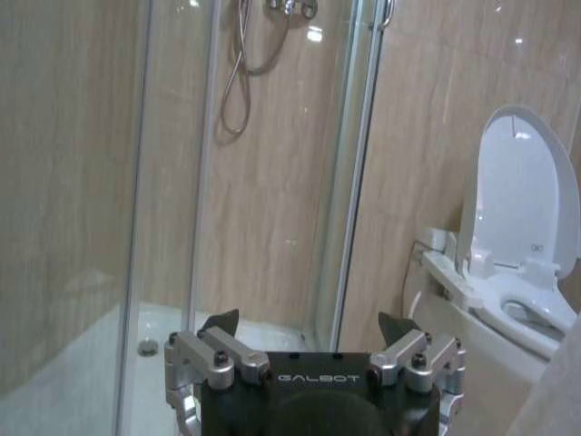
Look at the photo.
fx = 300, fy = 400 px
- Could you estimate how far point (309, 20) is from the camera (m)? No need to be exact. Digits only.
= 1.2
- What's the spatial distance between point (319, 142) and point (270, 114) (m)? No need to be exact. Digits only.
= 0.2
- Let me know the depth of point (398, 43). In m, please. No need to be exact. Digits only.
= 1.3
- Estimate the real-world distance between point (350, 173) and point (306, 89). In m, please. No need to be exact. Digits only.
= 0.5
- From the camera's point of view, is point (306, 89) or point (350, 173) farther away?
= point (306, 89)
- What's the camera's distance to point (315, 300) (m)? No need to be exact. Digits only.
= 1.3
